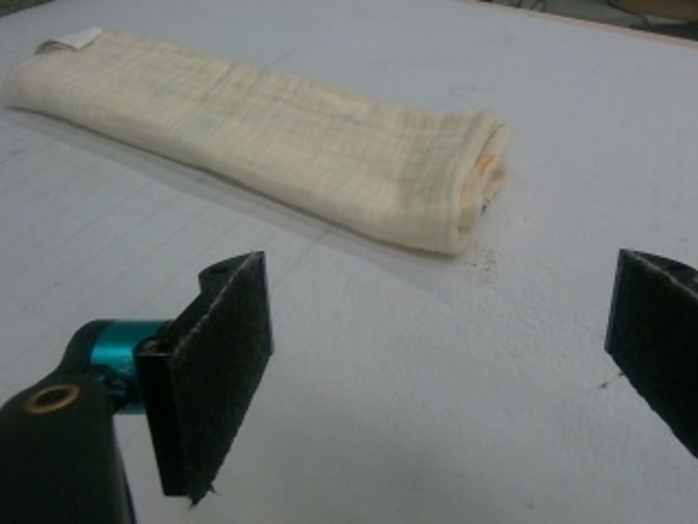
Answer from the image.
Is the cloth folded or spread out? The cloth is folded.
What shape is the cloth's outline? It is a long, narrow rectangle.
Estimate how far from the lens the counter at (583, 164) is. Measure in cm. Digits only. 24.2
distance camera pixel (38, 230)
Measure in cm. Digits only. 22.7
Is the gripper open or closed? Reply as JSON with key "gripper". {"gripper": "open"}
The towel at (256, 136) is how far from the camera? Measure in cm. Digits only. 23.9
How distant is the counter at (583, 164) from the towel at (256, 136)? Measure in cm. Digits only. 17.1
